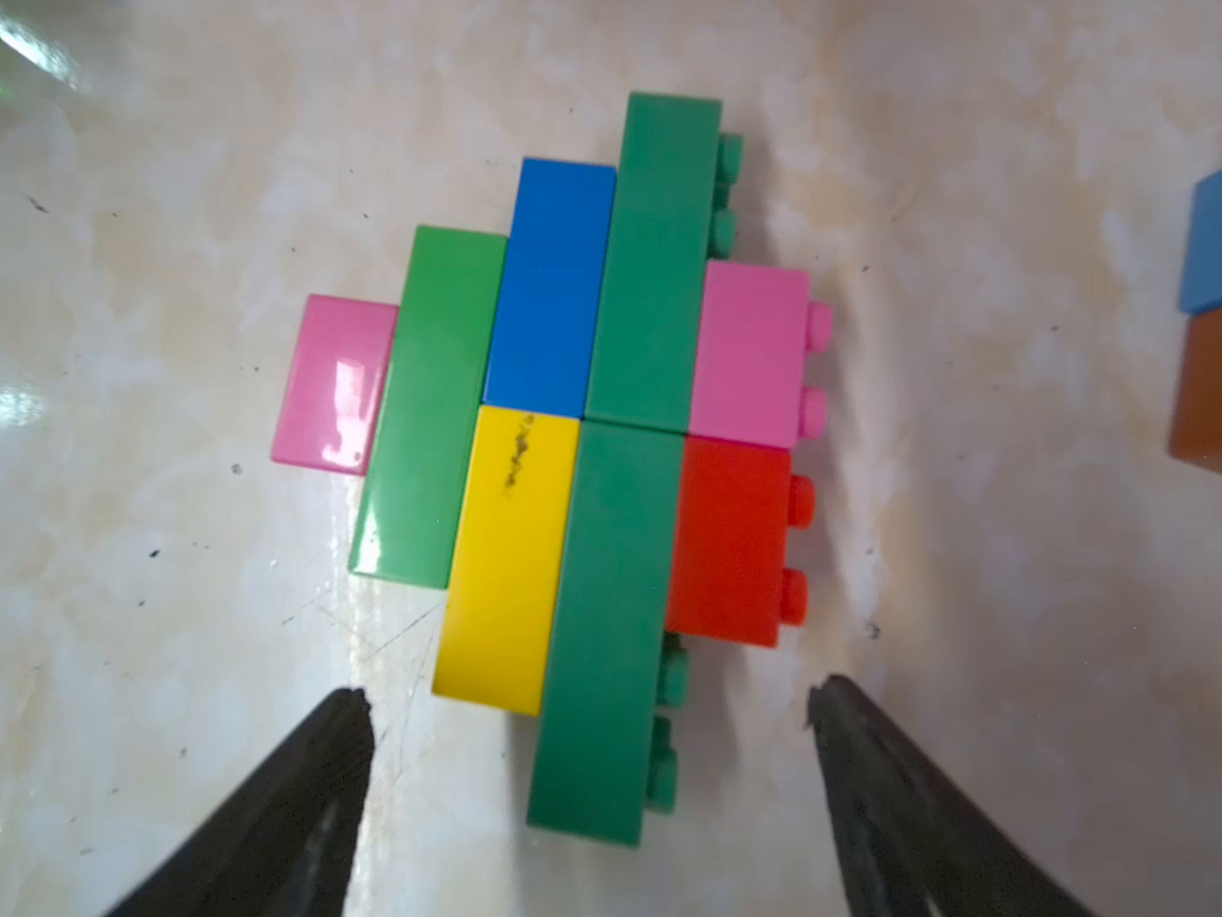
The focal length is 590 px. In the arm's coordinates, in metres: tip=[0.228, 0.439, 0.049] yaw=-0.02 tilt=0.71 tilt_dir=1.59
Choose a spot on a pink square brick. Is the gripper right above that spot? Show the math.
Pink square brick: pixel (336, 385)
Spot straight below the gripper: (599, 718)
Offset right in the image ≈ -0.050 m
Offset up in the image ≈ 0.053 m
Image right, in the arm's axes = (cos(yaw), sin(yaw)) = (cos(-0.02), sin(-0.02)) = (1.000, -0.020)
Image up, in the arm's axes = (-sin(yaw), cos(yaw)) = (0.020, 1.000)
Move = offset right × image right + offset up × image up = -0.050 × (1.000, -0.020) + 0.053 × (0.020, 1.000) = (-0.049, 0.054) m
Target = tip + move = (0.228, 0.439) + (-0.049, 0.054) = (0.179, 0.493) m
Length of the move = √((-0.049)² + 0.054²) = 0.073 m
Lined up (within 0.02 m)? 0.073 ≥ 0.02, so no
